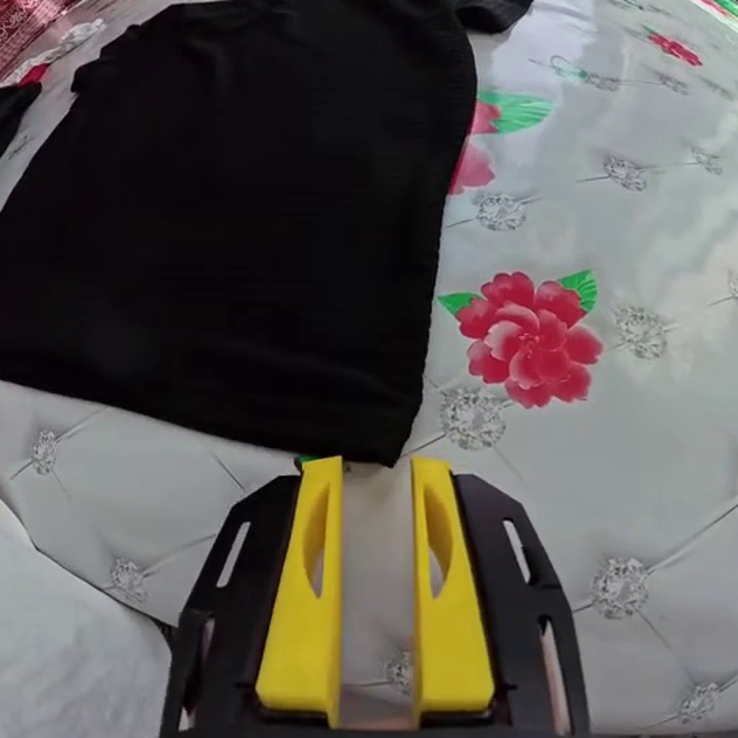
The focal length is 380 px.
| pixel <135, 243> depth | 32.0 cm |
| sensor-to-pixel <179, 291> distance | 29.4 cm |
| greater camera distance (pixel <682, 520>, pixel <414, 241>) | Pixel <414, 241> |
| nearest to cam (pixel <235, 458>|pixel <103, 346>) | Pixel <235, 458> |
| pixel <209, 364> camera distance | 27.0 cm |
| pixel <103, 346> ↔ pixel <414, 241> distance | 27.0 cm |
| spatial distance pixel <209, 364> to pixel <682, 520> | 35.2 cm |
